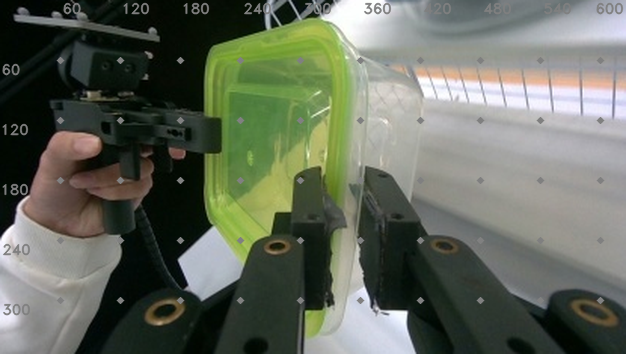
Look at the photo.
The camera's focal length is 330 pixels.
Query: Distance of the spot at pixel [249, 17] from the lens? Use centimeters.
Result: Roughly 119.9 cm from the viewpoint.
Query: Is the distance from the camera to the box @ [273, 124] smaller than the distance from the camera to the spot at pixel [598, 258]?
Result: yes
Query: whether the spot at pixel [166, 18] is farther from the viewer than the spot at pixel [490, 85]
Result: yes
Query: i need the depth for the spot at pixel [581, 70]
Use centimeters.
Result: Looks like 36.2 cm.
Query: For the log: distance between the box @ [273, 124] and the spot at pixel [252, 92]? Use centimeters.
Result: Roughly 2.4 cm.
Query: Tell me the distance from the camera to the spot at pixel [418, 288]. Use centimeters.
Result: 7.1 cm.
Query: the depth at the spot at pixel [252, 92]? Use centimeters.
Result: Roughly 19.6 cm from the viewpoint.
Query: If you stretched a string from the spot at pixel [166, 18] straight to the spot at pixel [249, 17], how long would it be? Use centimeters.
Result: Somewhere around 29.8 cm.
